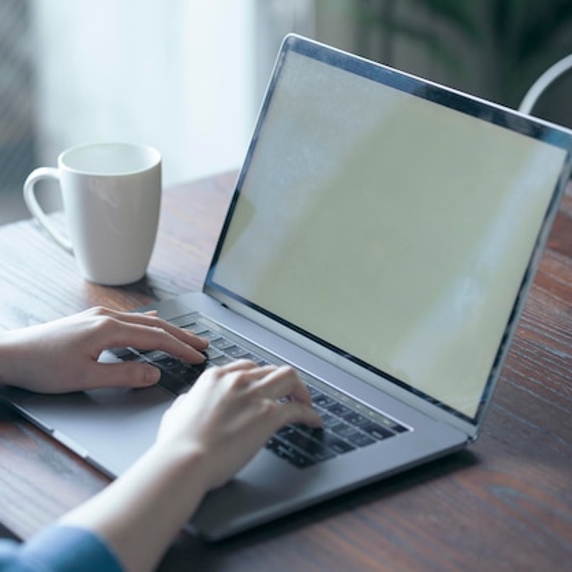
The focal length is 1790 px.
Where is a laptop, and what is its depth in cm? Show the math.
Location: (349, 281)
Edges: (188, 528), (497, 109)
Span in pixels = √((497 - 188)² + (528 - 109)²) = 521 px
Actual span ≈ 37.6 cm
Distance from the camera = focal length × actual span / span in pixels = 1790 × 37.6 / 521 = 129.2 cm
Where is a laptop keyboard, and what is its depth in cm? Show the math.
Location: (286, 439)
Edges: (113, 349), (384, 439)
Span in pixels = √((384 - 113)² + (439 - 349)²) = 286 px
Actual span ≈ 20.1 cm
Distance from the camera = focal length × actual span / span in pixels = 1790 × 20.1 / 286 = 125.8 cm
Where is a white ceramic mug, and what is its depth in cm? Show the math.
Location: (104, 207)
Edges: (92, 144), (120, 284)
Span in pixels = √((120 - 92)² + (284 - 144)²) = 143 px
Actual span ≈ 11.8 cm
Distance from the camera = focal length × actual span / span in pixels = 1790 × 11.8 / 143 = 147.7 cm
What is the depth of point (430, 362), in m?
1.274
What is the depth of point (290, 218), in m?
1.394
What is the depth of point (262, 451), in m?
1.216
